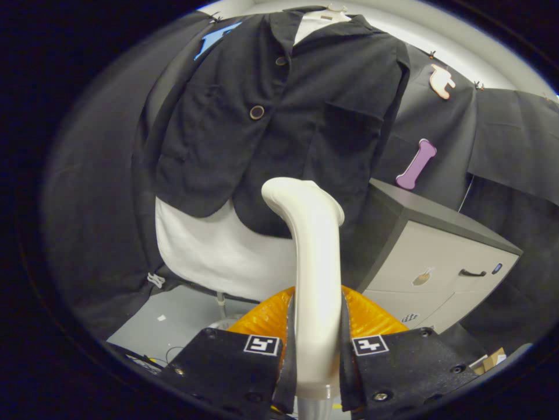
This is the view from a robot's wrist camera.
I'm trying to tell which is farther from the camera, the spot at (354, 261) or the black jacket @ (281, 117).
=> The spot at (354, 261)
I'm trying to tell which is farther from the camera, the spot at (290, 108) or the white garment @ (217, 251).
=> The white garment @ (217, 251)
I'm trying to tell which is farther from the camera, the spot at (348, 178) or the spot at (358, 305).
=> The spot at (348, 178)
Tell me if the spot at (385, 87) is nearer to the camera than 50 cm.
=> Yes
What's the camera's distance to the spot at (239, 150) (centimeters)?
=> Around 26.4 cm
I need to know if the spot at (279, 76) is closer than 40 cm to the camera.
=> Yes
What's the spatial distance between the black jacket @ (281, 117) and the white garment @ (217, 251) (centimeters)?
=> Around 27.1 cm
